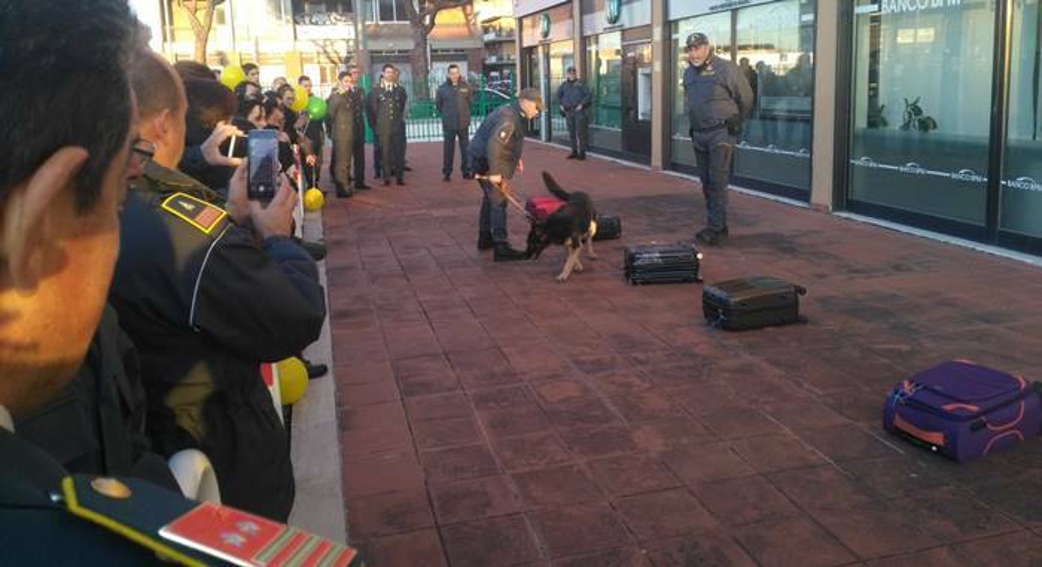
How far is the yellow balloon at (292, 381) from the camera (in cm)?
470.3
